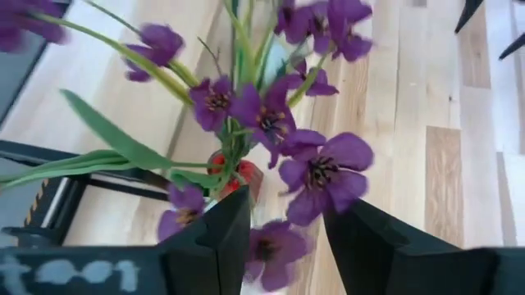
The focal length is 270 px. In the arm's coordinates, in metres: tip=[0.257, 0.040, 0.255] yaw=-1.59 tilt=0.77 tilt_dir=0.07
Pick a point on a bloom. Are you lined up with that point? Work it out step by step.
Bloom: pixel (340, 187)
Spot straight below the gripper: (290, 245)
Gap right in the picture ≈ 0.016 m
Gap up in the picture ≈ -0.003 m
Picture right, in the arm's axes = (cos(yaw), sin(yaw)) = (cos(-1.59), sin(-1.59)) = (-0.019, -1.000)
Picture up, in the arm's axes = (-sin(yaw), cos(yaw)) = (1.000, -0.019)
Move = gap right × picture right + gap up × picture up = 0.016 × (-0.019, -1.000) + (-0.003) × (1.000, -0.019) = (-0.003, -0.016) m
Target = tip + move = (0.257, 0.040) + (-0.003, -0.016) = (0.254, 0.024) m
Length of the move = √((-0.003)² + (-0.016)²) = 0.016 m
Lined up (within 0.02 m)? 0.016 < 0.02, so yes
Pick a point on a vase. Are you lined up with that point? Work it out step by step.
Vase: pixel (250, 172)
Spot straight below the gripper: (290, 245)
Gap right in the picture ≈ -0.047 m
Gap up in the picture ≈ 0.083 m
Picture right, in the arm's axes = (cos(yaw), sin(yaw)) = (cos(-1.59), sin(-1.59)) = (-0.019, -1.000)
Picture up, in the arm's axes = (-sin(yaw), cos(yaw)) = (1.000, -0.019)
Move = gap right × picture right + gap up × picture up = -0.047 × (-0.019, -1.000) + 0.083 × (1.000, -0.019) = (0.084, 0.045) m
Target = tip + move = (0.257, 0.040) + (0.084, 0.045) = (0.341, 0.085) m
Length of the move = √(0.084² + 0.045²) = 0.095 m
Lined up (within 0.02 m)? 0.095 ≥ 0.02, so no
